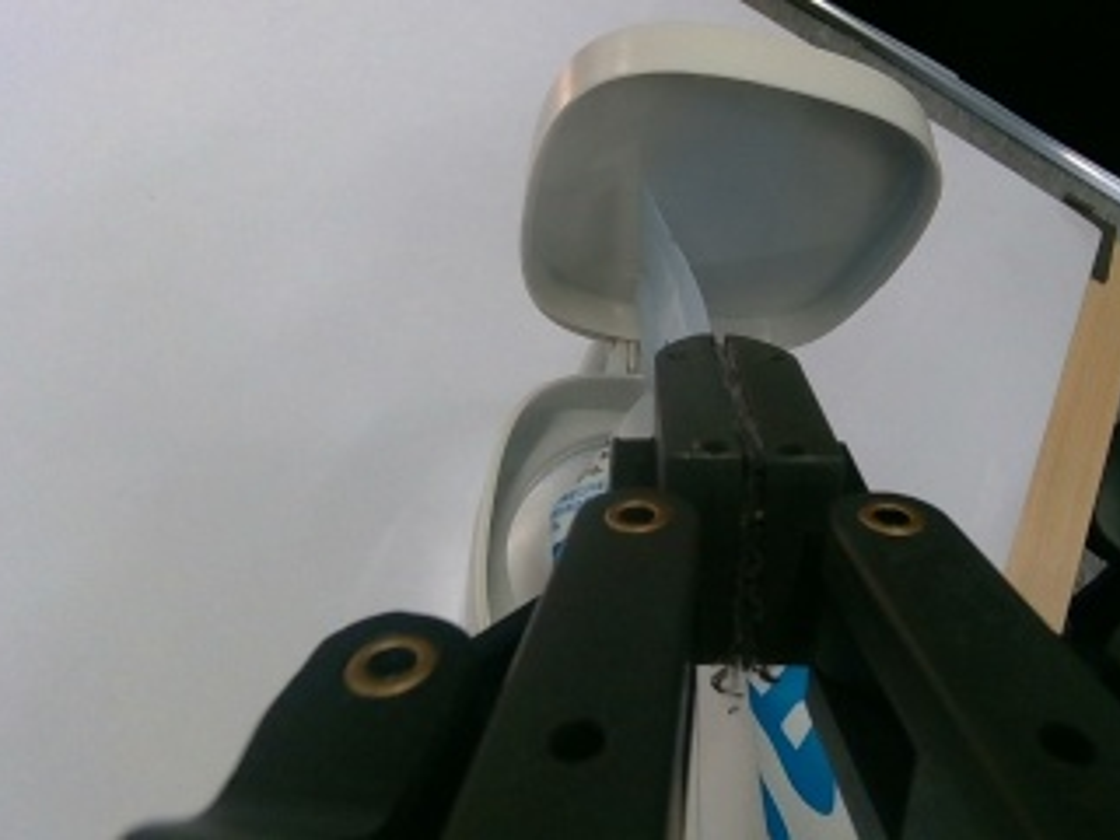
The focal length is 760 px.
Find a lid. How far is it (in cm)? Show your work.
Pixel: (733, 173)
Edge pixels: (526, 192), (939, 192)
Span in pixels = 939 - 526 = 413 px
Actual span: about 7.5 cm
Depth = focal length * actual span / span in pixels = 760 * 7.5 / 413 = 13.8 cm
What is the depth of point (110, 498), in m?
0.231
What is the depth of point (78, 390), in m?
0.240
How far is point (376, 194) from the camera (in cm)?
29.7
